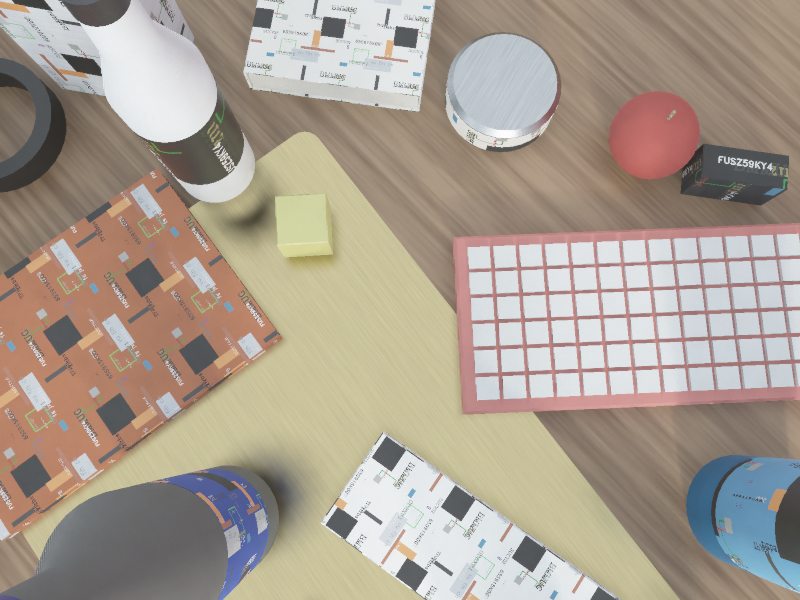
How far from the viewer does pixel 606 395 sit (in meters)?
0.493

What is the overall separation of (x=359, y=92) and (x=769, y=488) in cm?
38.5

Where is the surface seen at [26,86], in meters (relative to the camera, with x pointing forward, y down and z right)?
(0.523, -0.161, -0.281)

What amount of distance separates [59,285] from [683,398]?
1.499 ft

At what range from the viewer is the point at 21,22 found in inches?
17.76

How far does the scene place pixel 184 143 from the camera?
0.424 metres

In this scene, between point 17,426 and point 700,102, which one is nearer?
point 17,426

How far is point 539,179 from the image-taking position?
0.536 metres

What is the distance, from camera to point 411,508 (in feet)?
1.411

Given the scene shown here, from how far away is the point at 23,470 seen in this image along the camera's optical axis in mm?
483

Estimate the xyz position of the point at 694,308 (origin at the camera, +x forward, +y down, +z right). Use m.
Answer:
(0.501, 0.006, 0.213)

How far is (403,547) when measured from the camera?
42.6 cm

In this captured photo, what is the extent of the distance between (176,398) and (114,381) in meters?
0.046

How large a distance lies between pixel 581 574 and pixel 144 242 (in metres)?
0.376

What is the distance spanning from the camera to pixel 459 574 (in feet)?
1.388

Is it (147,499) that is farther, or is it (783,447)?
(783,447)

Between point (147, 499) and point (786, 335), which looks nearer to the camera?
point (147, 499)

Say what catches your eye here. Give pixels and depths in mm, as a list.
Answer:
- box (735, 174): 497 mm
- can (502, 91): 511 mm
